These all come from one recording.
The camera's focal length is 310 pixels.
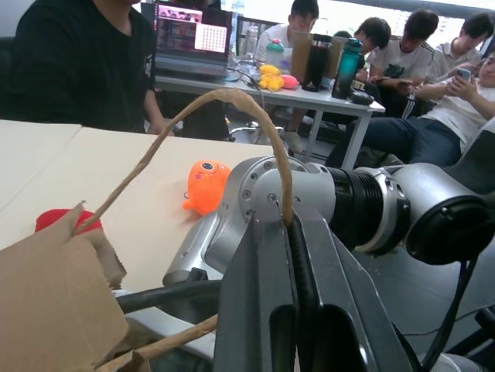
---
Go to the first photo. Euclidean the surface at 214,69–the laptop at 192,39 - 14.8 cm.
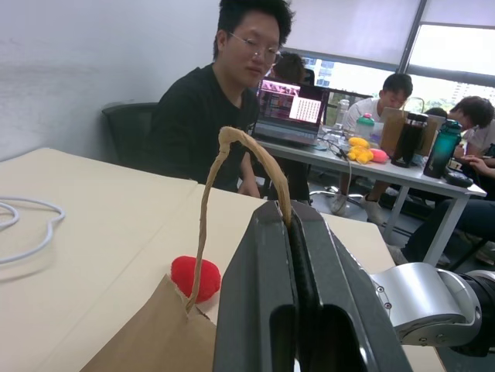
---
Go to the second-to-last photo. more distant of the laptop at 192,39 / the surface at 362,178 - The laptop at 192,39.
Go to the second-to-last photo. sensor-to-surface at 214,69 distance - 119.5 cm.
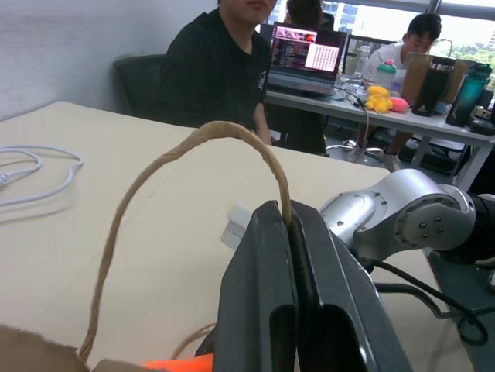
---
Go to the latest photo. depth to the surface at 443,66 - 106.8 cm.
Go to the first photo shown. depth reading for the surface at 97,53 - 81.7 cm.
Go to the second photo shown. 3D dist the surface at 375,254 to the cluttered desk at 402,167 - 68.4 cm.
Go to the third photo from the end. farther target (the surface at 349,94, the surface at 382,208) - The surface at 349,94.
